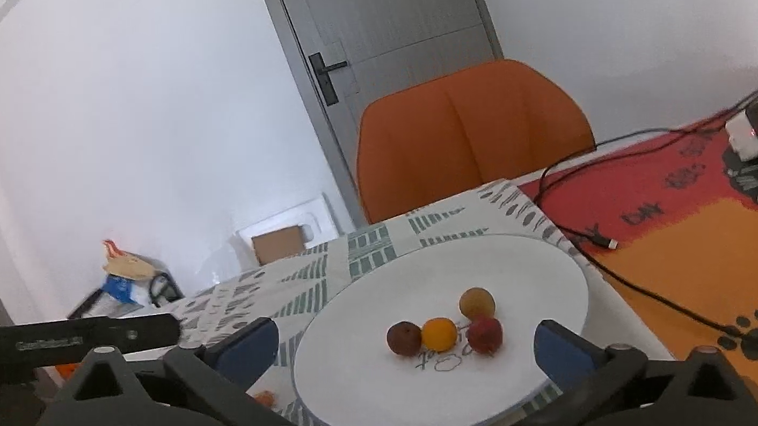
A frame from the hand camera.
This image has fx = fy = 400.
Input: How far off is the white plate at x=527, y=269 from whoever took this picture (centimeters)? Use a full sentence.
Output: Looking through the camera, the white plate at x=527, y=269 is about 29.4 cm away.
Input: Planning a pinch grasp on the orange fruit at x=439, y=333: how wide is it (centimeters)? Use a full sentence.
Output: Measured across, the orange fruit at x=439, y=333 comes to 2.5 cm.
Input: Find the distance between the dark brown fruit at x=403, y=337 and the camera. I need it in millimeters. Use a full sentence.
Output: The dark brown fruit at x=403, y=337 has a depth from the camera of 280 mm.
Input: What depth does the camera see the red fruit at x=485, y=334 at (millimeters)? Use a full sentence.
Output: Along the camera's viewing axis, the red fruit at x=485, y=334 is 250 mm out.
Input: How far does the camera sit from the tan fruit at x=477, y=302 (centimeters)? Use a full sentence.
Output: From the lens, the tan fruit at x=477, y=302 is about 28.5 cm away.
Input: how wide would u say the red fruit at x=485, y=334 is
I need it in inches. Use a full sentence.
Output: The red fruit at x=485, y=334 is approximately 1.0 in in width.
